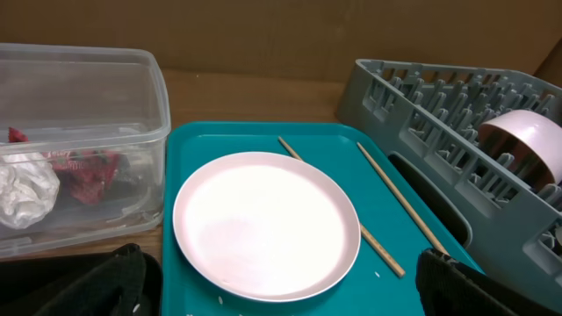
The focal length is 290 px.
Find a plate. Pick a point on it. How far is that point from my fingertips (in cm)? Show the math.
Where the fingertips would meet: pixel (278, 259), depth ≈ 9.5 cm
Plate: pixel (268, 232), depth ≈ 28.6 cm
Forward = object depth - fingertip depth = 28.6 - 9.5 = 19.1 cm
Right of the fingertips ≈ -1.2 cm
Down from the fingertips ≈ 4.0 cm
Total distance = sqrt(forward^2 + right^2 + down^2) = sqrt(19.1^2 + (-1.2)^2 + 4.0^2) = 19.6 cm
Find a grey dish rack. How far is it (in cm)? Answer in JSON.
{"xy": [416, 113], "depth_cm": 37.4}
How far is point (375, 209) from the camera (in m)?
0.346
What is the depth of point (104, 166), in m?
0.222
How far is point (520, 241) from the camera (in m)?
0.269
